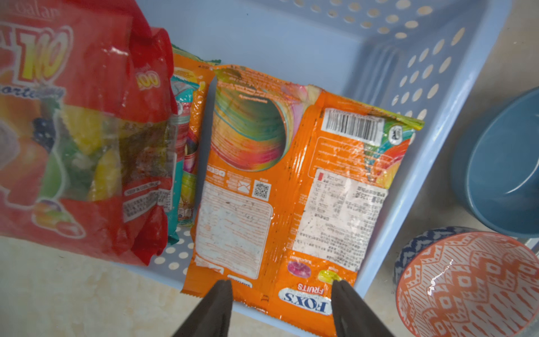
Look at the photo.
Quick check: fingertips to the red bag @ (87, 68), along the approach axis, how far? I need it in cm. 4.9 cm
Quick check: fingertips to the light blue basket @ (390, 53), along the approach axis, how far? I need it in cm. 13.5 cm
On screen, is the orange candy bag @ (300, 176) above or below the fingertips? above
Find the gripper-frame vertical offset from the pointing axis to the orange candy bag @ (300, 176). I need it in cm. up by 3.3 cm
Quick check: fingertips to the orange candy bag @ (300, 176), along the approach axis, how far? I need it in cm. 4.9 cm
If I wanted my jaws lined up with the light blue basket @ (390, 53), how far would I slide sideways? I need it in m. right by 0.102 m
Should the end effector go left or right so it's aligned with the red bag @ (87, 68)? left
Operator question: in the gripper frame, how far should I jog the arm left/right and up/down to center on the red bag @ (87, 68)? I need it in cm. left by 9.8 cm, up by 9.1 cm
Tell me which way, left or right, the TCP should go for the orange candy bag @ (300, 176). right
